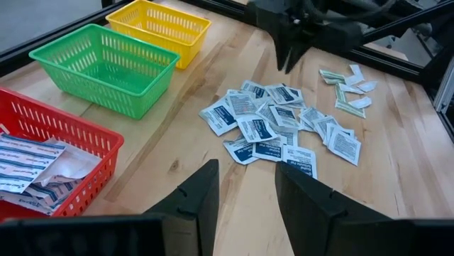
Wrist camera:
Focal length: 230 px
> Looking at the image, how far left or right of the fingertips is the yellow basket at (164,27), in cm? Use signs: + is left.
14.2
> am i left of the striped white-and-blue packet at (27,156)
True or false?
false
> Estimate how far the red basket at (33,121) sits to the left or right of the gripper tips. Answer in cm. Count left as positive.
22.1
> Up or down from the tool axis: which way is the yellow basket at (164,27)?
up
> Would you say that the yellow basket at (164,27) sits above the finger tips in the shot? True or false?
true
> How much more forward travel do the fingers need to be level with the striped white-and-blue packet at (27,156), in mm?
100
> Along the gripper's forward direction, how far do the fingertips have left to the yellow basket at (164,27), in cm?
41.1
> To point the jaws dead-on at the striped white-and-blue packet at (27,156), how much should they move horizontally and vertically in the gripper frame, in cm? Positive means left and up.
(20.5, -4.3)
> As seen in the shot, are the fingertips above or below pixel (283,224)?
above
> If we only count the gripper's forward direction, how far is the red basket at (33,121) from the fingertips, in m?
0.136
